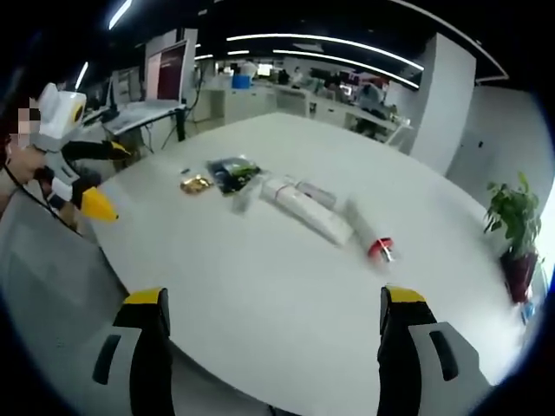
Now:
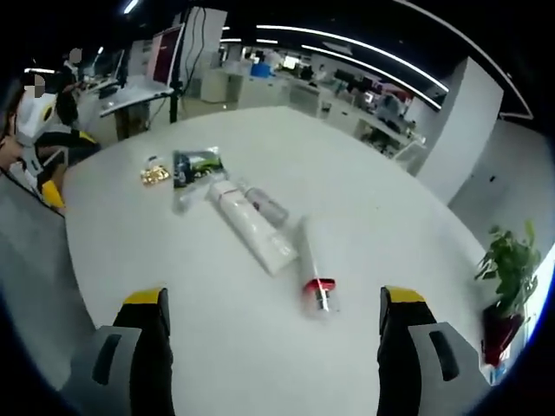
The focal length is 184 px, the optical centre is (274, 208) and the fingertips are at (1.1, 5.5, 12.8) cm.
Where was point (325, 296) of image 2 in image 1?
[388, 251]
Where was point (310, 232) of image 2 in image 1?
[361, 208]
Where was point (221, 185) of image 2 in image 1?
[272, 183]
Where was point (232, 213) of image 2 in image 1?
[293, 204]
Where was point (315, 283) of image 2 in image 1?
[378, 243]
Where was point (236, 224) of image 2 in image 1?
[298, 212]
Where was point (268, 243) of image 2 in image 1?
[332, 222]
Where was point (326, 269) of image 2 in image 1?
[383, 232]
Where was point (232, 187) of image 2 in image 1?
[283, 184]
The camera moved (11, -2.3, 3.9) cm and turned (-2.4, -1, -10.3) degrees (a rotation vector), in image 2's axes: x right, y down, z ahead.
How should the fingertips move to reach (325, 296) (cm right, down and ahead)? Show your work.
Same point in image 1: (388, 251)
Lens distortion: too large to triangulate
Depth by eye ≈ 21.1 cm
Right of the camera ≈ 6.5 cm
Down from the camera ≈ 11.3 cm
Offset = (right, down, depth) - fingertips = (6.5, 11.3, 21.1) - (1.1, 5.5, 12.8) = (5.4, 5.8, 8.3) cm
Between the fingers? no
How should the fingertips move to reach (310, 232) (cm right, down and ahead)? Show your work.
Same point in image 1: (361, 208)
Lens distortion: too large to triangulate
Depth by eye ≈ 27.8 cm
Right of the camera ≈ 5.6 cm
Down from the camera ≈ 3.7 cm
Offset = (right, down, depth) - fingertips = (5.6, 3.7, 27.8) - (1.1, 5.5, 12.8) = (4.5, -1.8, 15.0) cm
Between the fingers? no
